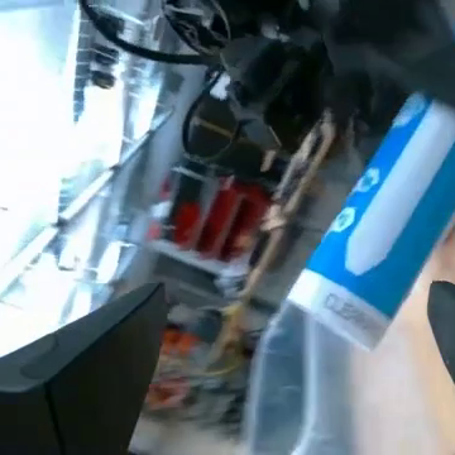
What direction, left or right, puts the gripper in line with the blue tube? -> right
Advance the TCP 3 centimetres along its approach direction: would it remain short of the blue tube? -> yes
